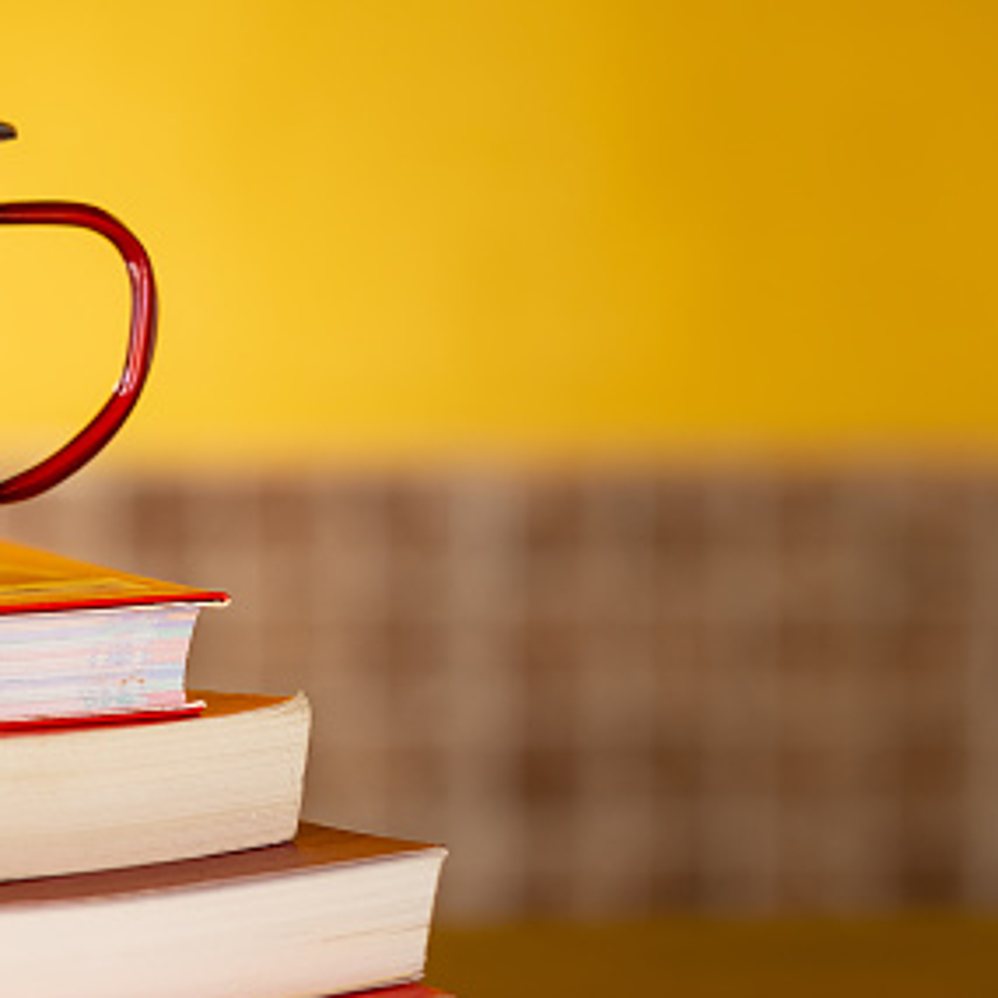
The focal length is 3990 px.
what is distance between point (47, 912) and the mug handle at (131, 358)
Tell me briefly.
Straight-line distance, point (47, 912) to the mug handle at (131, 358): 4.5 in.
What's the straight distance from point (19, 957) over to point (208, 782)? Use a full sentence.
In the real scene, point (19, 957) and point (208, 782) are separated by 2.2 in, point to point.
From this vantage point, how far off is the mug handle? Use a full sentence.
The mug handle sits 28.1 in from the camera.
